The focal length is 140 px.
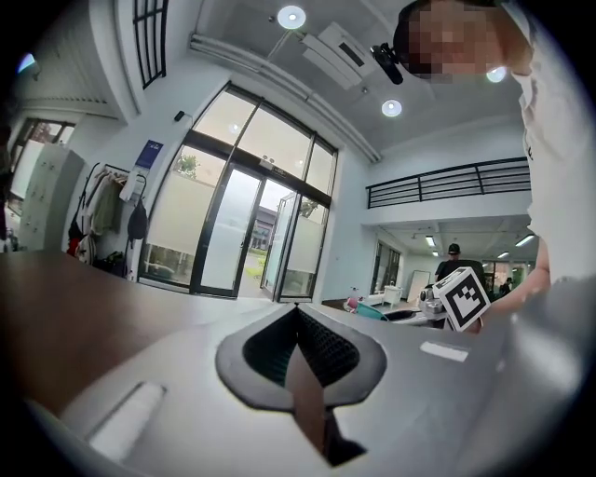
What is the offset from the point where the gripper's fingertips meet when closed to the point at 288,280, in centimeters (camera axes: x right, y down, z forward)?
(-21.4, 90.5, 281.0)

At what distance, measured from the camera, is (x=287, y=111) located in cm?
283.6

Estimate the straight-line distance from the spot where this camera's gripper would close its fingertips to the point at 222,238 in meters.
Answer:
2.479

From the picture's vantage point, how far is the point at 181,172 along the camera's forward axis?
1821 mm

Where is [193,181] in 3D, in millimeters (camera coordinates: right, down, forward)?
(-1730, -906, 1943)

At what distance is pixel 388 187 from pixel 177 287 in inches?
209.20

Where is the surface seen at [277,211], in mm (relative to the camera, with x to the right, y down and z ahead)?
(-474, -544, 3161)

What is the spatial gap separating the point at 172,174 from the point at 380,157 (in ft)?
17.674

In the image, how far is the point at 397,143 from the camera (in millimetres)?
3393

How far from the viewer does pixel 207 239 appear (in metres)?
2.075

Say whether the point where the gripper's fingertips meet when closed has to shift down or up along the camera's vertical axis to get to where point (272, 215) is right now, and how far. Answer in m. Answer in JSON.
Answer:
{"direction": "up", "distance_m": 0.504}

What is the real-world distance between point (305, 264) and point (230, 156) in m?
2.653

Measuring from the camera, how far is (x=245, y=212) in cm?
245.4

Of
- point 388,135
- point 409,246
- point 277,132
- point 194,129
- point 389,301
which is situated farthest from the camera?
point 409,246

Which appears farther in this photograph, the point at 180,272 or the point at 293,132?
the point at 293,132

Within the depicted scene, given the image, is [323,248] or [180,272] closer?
[180,272]

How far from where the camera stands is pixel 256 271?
9.743 ft

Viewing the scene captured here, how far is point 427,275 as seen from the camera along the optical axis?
16.154 ft

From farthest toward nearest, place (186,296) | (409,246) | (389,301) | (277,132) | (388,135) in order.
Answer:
(409,246), (389,301), (388,135), (277,132), (186,296)

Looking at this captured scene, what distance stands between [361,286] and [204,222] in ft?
14.047

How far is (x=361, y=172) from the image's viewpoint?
13.022 feet

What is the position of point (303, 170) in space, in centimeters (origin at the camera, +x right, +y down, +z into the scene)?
(12.2, -154.7, 313.9)

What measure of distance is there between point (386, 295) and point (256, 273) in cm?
494.6

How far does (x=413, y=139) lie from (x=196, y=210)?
569.7cm

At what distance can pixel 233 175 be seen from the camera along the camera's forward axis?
7.567ft

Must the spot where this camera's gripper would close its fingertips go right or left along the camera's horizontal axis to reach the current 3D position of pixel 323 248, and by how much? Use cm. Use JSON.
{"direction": "right", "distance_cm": 60.4}
